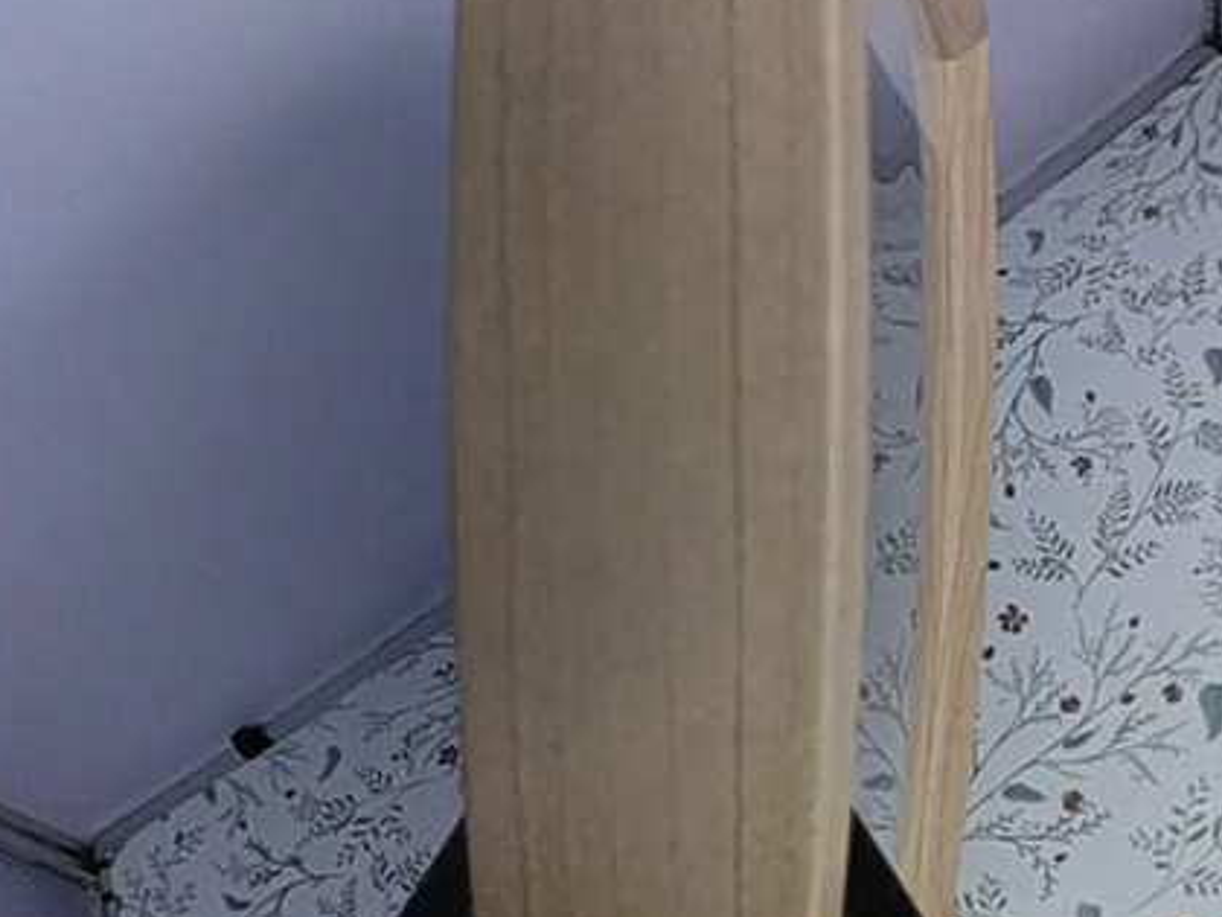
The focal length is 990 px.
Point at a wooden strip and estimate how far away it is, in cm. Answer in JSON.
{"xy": [659, 324], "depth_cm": 6.4}
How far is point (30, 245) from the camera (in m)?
0.403
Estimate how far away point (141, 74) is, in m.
0.393
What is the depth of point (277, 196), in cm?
45.9
